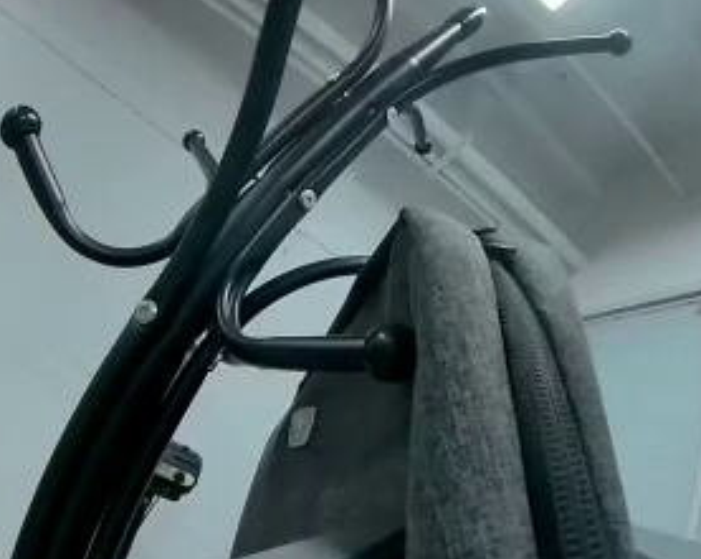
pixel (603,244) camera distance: 1.79 metres
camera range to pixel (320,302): 1.92 metres
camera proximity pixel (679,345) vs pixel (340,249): Pixel (679,345)
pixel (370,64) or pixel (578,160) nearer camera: Pixel (370,64)
